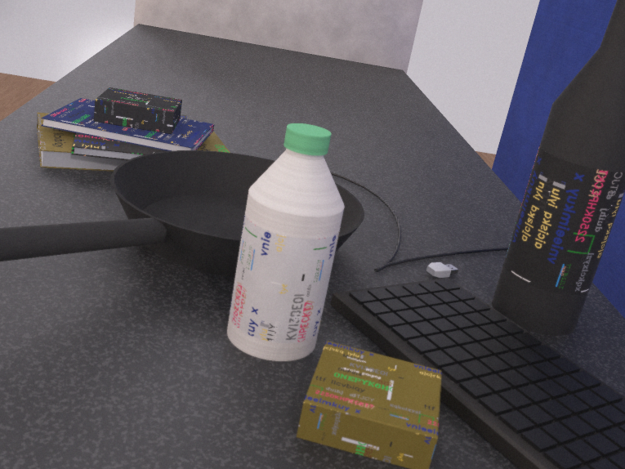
**Which is nearer to us in this shot, the plug at (441, 270) or the keyboard at (503, 381)?**
the keyboard

**Which is nearer to us in this shot, the spot at pixel (70, 241) or the box at (373, 407)?**
the box at (373, 407)

**Which is nearer to us in this shot, the spot at pixel (333, 446) or the spot at pixel (265, 355)?**
the spot at pixel (333, 446)

**Which is nearer to us in this shot, the spot at pixel (350, 272) or the spot at pixel (584, 413)?**
the spot at pixel (584, 413)

